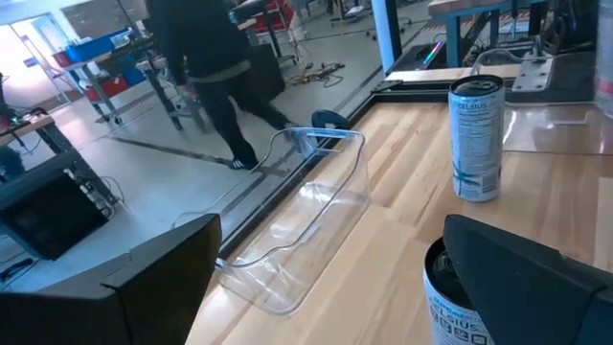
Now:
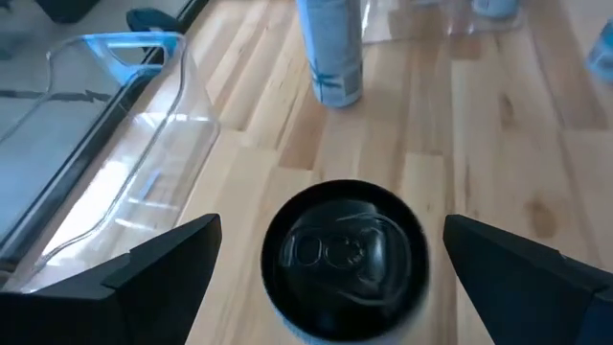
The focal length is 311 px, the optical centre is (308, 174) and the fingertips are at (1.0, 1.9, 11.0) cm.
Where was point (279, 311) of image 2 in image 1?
[433, 288]
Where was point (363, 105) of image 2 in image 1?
[498, 203]
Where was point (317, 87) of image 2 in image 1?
[457, 183]
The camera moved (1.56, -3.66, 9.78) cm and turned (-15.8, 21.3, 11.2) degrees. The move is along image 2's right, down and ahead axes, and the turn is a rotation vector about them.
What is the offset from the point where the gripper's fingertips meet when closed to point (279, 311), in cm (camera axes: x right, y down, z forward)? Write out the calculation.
In image 1: (433, 288)
Lens distortion: small
Without the rotation = (433, 288) rotated by (15.8, -21.3, -11.2) degrees = (318, 180)
Parallax in y = 180 - 311 = -131 px
Pixels from centre = 180 - 174 = 6 px
Depth = (focal length · move down - pixels from centre · move ahead) / parallax = (311 · (-3.66) - 6 · 9.78) / (-131) = (-1138.26 - 58.68) / (-131) = -1196.94 / (-131) = 9.1 cm
Right of the camera = (x - centre x) · depth / focal length = (279 - 308) · 9.1 / 311 = -0.8 cm
Down from the camera = (y - centre y) · depth / focal length = (311 - 174) · 9.1 / 311 = 4.0 cm
From the fingertips = (right, down, depth) - fingertips = (-0.8, 4.0, 9.1) - (1.0, 1.9, 11.0) = (-1.8, 2.1, -1.9) cm
Between the fingers? maybe
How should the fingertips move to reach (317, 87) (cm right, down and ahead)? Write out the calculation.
In image 1: (457, 183)
Lens distortion: small
Without the rotation = (457, 183) rotated by (15.8, -21.3, -11.2) degrees = (325, 82)
Parallax in x = 325 - 317 = 8 px, too small to triangulate
Depth by eye ≈ 33.7 cm
Right of the camera = (x - centre x) · depth / focal length = (317 - 308) · 33.7 / 311 = 1.0 cm
Down from the camera = (y - centre y) · depth / focal length = (87 - 174) · 33.7 / 311 = -9.4 cm
From the fingertips = (right, down, depth) - fingertips = (1.0, -9.4, 33.7) - (1.0, 1.9, 11.0) = (0.0, -11.3, 22.7) cm
Between the fingers? no
